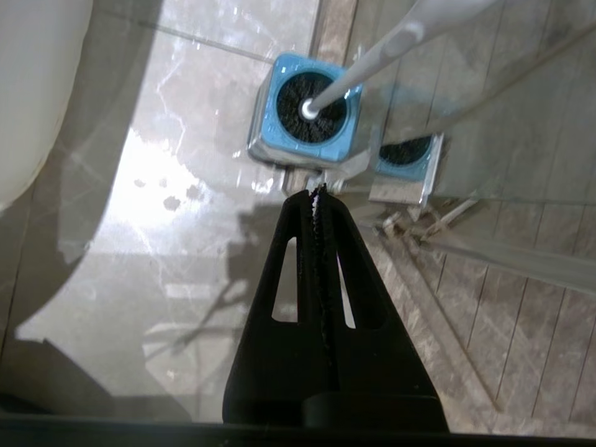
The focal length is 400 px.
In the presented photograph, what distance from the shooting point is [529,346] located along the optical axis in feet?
2.306

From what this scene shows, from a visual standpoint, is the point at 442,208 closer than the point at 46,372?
Yes

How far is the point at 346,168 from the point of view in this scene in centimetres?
44.9

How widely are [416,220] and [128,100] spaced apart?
1.410 feet

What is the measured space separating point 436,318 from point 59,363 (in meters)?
0.565

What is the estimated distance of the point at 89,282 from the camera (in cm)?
54.3

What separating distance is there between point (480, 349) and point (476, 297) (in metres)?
0.088

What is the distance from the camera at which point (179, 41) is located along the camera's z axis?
55.2cm

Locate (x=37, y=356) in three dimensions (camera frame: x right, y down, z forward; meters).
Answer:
(-0.362, 0.184, 0.530)

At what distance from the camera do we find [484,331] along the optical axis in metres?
0.681

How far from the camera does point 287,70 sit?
1.388 ft

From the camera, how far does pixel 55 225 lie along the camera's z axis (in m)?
0.527

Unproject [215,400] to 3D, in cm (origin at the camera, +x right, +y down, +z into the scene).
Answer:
(-12.4, 26.6, 59.0)

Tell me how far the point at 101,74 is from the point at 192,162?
16.8 centimetres

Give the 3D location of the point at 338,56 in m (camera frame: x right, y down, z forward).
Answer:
(0.056, -0.233, 0.562)

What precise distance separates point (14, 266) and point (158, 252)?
7.50 inches

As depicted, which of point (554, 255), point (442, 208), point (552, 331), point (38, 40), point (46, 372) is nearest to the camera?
point (554, 255)

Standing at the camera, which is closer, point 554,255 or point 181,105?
point 554,255

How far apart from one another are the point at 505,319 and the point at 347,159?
44.6cm

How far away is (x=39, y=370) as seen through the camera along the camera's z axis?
20.93 inches

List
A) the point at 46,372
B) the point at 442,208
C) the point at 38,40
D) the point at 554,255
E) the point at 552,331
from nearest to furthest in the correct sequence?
the point at 554,255 < the point at 442,208 < the point at 38,40 < the point at 46,372 < the point at 552,331

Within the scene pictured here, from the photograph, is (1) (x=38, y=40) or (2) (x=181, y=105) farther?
(2) (x=181, y=105)

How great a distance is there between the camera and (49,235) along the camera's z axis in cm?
52.7
